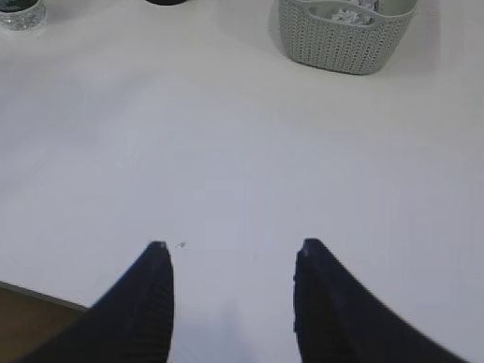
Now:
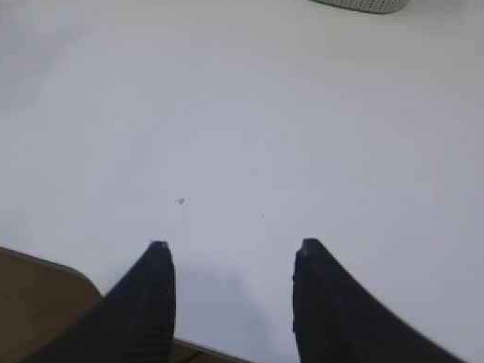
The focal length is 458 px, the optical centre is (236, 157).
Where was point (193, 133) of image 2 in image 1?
[193, 182]
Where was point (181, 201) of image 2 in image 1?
[182, 245]
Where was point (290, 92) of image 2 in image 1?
[280, 145]
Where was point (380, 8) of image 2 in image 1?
[359, 70]
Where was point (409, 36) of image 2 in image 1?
[385, 95]
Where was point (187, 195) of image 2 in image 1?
[187, 238]
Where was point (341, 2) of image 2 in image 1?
[324, 65]
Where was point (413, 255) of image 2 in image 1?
[390, 293]
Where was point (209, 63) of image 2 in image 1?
[207, 119]
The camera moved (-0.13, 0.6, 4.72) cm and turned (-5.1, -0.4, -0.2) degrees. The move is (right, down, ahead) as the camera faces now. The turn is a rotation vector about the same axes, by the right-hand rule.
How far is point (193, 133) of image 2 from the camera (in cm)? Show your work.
Match in image 1: (193, 182)
Lens distortion: small
With the camera's turn undone = (193, 182) rotated by (5.1, 0.4, 0.2) degrees = (196, 141)
Shift in y = 141 − 133 = 8 px, too small to triangulate
Depth by eye ≈ 39.7 cm
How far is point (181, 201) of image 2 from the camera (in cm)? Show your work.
Match in image 1: (182, 245)
Lens distortion: small
With the camera's turn undone = (182, 245) rotated by (5.1, 0.4, 0.2) degrees = (186, 203)
Shift in x = 186 − 181 = 5 px, too small to triangulate
Depth by eye ≈ 36.1 cm
